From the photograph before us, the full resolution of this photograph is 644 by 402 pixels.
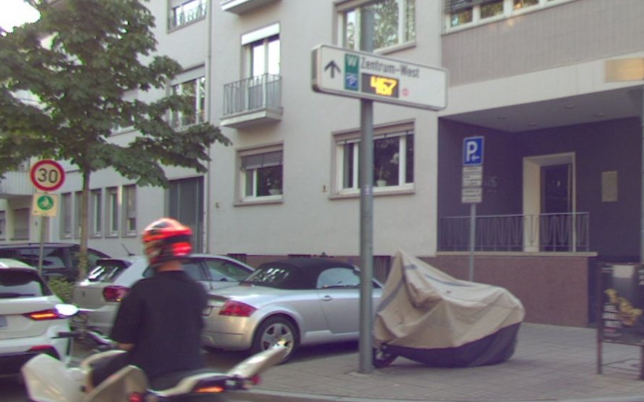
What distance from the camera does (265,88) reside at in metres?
20.0

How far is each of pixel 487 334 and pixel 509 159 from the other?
833 centimetres

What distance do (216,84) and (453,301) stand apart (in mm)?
14641

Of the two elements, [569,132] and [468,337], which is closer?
[468,337]

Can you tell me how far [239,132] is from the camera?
20.5m

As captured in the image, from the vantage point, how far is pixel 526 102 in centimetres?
1296

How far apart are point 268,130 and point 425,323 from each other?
12000 millimetres

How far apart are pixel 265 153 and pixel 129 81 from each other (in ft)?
19.0

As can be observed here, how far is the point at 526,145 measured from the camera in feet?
52.0

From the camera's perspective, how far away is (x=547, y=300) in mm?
12346

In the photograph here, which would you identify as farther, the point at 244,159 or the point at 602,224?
the point at 244,159

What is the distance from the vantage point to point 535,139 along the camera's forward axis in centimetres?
1573

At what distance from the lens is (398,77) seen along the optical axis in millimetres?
8527

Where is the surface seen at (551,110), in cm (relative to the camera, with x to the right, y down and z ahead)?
(439, -170, 1344)

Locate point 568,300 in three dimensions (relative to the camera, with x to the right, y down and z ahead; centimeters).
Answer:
(424, 168, 1201)

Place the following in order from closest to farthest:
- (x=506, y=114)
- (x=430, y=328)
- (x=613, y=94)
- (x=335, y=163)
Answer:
(x=430, y=328), (x=613, y=94), (x=506, y=114), (x=335, y=163)

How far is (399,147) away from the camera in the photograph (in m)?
15.8

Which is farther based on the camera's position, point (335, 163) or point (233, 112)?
point (233, 112)

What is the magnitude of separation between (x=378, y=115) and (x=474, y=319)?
8.35m

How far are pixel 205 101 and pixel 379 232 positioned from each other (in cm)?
1281

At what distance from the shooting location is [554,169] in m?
15.7

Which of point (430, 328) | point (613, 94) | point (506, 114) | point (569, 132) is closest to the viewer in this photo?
point (430, 328)

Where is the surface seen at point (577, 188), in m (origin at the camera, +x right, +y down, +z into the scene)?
(5.39, -0.27, 14.76)
